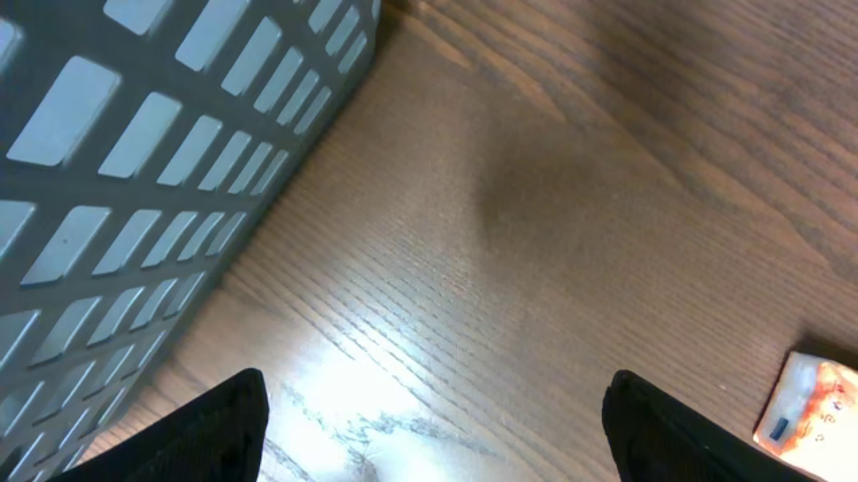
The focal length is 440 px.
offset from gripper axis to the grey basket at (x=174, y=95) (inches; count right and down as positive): (-3, -2)
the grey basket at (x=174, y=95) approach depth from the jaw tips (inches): 2
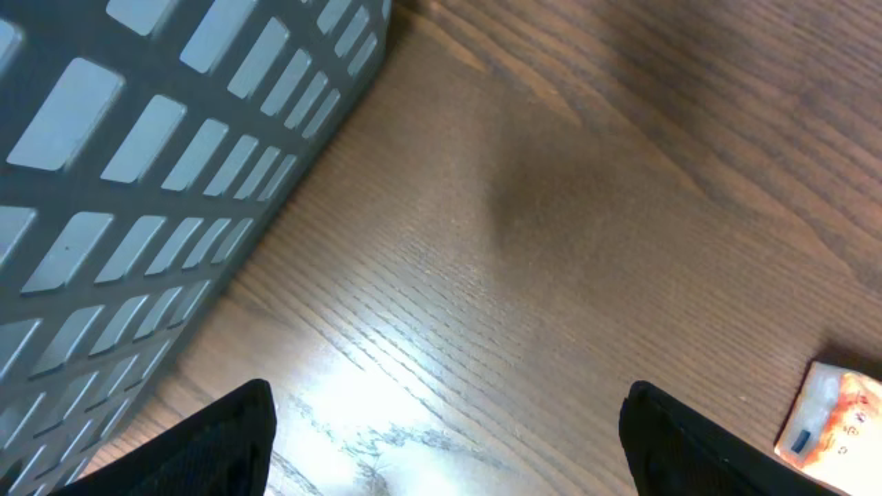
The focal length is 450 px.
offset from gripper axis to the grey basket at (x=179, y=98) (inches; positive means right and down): (-3, -2)
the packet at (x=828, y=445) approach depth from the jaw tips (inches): 3
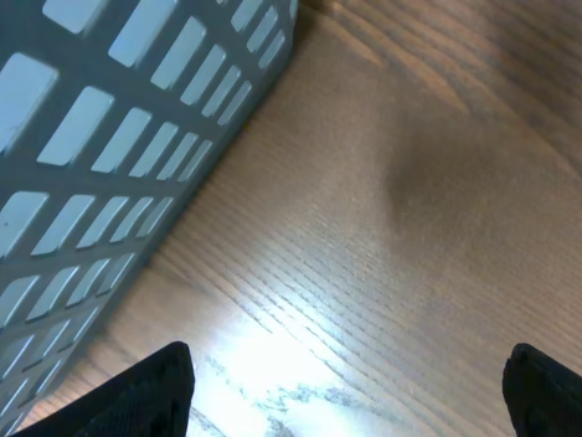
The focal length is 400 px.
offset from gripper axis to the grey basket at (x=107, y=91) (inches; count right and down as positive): (-3, -2)
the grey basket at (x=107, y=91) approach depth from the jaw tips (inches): 2
